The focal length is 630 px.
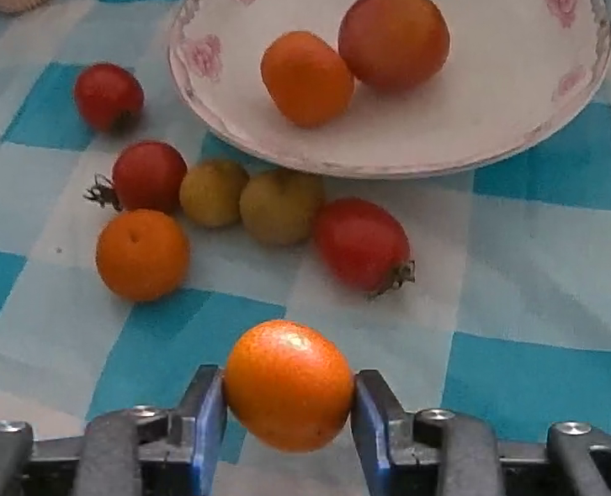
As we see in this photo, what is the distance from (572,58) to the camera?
0.224 meters

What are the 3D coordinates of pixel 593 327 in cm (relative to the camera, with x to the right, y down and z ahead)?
(9.4, 2.6, 18.8)

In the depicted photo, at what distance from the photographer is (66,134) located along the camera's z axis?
0.278 m

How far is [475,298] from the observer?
0.662 feet

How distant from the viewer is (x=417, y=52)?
22.2 centimetres

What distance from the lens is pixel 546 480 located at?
0.088 m

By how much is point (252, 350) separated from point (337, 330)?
7.2 centimetres

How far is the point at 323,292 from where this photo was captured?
0.213 meters

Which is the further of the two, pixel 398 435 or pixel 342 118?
pixel 342 118

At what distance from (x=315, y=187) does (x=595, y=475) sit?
15.2 centimetres

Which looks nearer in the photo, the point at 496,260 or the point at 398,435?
the point at 398,435

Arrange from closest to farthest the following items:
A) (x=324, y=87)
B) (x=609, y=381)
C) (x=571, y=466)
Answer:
(x=571, y=466)
(x=609, y=381)
(x=324, y=87)

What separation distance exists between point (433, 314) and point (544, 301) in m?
0.038

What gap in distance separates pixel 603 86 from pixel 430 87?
0.078 meters

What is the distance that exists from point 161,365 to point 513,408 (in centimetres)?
11.5

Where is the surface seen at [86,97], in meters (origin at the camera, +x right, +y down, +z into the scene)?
(-0.096, -0.066, 0.259)

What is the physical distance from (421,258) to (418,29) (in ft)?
0.277

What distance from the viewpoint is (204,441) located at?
0.338ft

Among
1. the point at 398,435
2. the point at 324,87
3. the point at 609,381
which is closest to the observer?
the point at 398,435

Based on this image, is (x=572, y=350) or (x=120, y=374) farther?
(x=120, y=374)

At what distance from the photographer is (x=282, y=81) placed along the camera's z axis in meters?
0.227

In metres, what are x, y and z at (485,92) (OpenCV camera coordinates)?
(0.073, -0.062, 0.240)

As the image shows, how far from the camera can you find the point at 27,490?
8.5 cm
